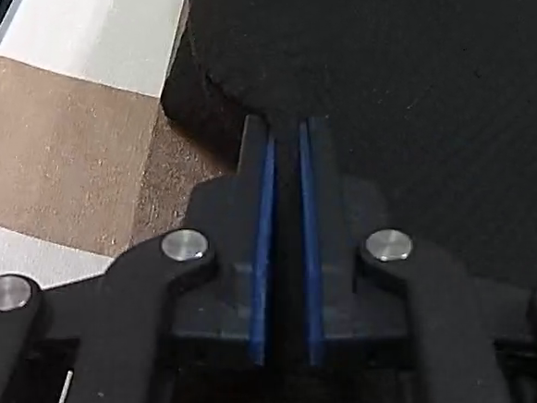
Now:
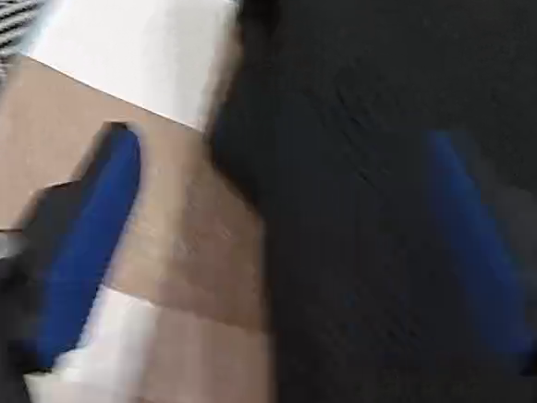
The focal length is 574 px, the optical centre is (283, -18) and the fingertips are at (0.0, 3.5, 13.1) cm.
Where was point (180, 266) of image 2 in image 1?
[145, 223]
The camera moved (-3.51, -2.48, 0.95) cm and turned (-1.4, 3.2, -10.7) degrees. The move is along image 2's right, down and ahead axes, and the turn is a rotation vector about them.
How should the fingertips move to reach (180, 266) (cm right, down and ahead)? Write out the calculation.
Match in image 1: (145, 223)
Lens distortion: noticeable, but triangulation still works here
Without the rotation = (145, 223) rotated by (1.4, -3.2, 10.7) degrees = (71, 178)
Shift in x = 71 - 180 = -109 px
Pixels from centre = 71 - 283 = -212 px
Depth = (focal length * move right - pixels from centre * move ahead) / shift = (574 * (-3.51) - (-212) * 0.95) / (-109) = (-2014.74 - (-201.4)) / (-109) = -1813.34 / (-109) = 16.6 cm
Right of the camera: about -3.3 cm
Down from the camera: about 9.2 cm
Offset = (right, down, depth) - fingertips = (-3.3, 9.2, 16.6) - (0.0, 3.5, 13.1) = (-3.3, 5.7, 3.5) cm
Is that point where the fingertips would close? no
